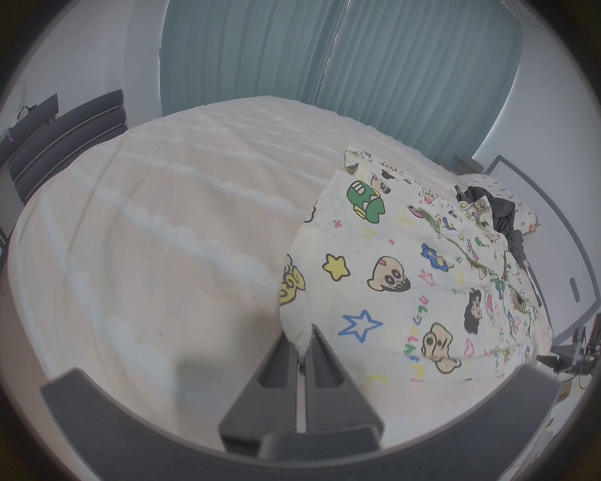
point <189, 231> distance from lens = 4.3 inches
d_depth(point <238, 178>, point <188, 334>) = 3.9 inches
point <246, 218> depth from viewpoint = 5.2 inches
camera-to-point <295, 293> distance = 3.8 inches
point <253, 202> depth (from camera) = 5.8 inches
